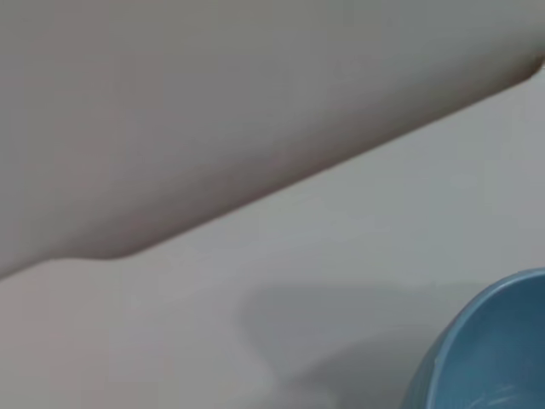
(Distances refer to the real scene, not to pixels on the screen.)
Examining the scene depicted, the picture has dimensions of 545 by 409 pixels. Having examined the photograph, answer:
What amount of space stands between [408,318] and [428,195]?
0.281 feet

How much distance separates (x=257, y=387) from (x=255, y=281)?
0.205 feet

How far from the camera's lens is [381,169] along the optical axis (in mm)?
350

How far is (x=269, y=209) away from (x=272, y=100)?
0.233 feet

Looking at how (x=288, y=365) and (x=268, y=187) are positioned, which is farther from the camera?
(x=268, y=187)

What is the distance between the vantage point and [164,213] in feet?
1.200

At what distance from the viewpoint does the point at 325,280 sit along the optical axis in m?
0.308

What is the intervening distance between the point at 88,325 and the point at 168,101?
14.1 centimetres

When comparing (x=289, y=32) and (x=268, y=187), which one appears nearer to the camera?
(x=289, y=32)

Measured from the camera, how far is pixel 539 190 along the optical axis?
324 millimetres

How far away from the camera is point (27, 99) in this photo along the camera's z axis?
25.9 centimetres

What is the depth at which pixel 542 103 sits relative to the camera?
1.191ft

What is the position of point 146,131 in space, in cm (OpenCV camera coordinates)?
(-7.0, -4.4, 30.5)

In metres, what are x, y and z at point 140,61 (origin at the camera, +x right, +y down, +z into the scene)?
(-0.065, -0.075, 0.269)

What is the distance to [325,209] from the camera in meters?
0.337

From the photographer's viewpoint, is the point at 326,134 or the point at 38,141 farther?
the point at 326,134

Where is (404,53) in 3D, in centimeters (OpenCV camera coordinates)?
(9.1, -10.2, 34.7)

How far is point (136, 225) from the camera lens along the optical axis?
36.2 centimetres

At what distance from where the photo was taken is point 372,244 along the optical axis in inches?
12.52

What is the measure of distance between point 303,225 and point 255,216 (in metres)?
0.033

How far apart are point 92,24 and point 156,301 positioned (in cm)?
16.0
